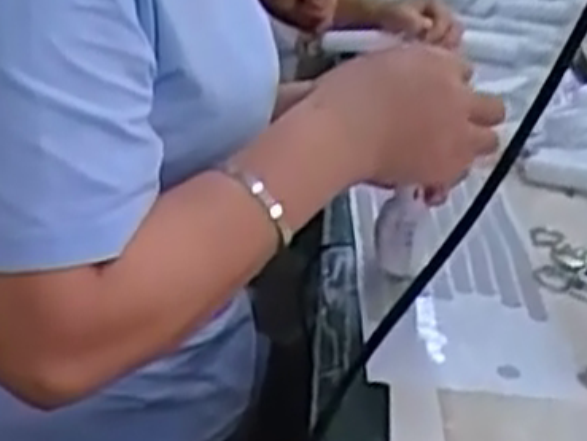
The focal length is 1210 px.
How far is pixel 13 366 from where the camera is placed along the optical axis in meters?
0.645

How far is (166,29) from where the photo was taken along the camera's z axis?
66.6cm

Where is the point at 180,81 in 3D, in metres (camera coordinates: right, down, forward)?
(-0.065, -0.079, 0.687)

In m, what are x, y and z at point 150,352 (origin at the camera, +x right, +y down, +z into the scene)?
(-0.079, 0.073, 0.661)

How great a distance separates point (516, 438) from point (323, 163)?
0.623 feet

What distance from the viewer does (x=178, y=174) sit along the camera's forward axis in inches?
28.09

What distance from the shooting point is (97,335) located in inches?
24.90

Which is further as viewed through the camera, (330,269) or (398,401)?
(330,269)

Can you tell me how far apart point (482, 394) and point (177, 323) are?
0.196 m

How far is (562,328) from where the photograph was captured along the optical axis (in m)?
0.839

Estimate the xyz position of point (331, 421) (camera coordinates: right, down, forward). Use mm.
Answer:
(20, 109, 661)

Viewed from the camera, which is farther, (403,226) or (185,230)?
(403,226)

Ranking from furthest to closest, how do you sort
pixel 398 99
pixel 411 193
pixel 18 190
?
pixel 411 193, pixel 398 99, pixel 18 190

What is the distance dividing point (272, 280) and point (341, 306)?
22.36 inches

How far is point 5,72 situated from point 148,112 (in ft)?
0.337

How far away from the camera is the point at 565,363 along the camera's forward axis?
787 millimetres

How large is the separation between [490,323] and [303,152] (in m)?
0.224

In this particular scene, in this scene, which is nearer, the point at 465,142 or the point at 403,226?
the point at 465,142

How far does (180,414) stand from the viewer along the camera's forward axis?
2.638 feet

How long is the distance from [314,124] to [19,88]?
0.645ft

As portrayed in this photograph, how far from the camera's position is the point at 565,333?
32.86 inches

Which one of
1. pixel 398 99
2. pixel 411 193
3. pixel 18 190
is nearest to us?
pixel 18 190

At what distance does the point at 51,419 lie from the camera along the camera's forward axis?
0.744 m
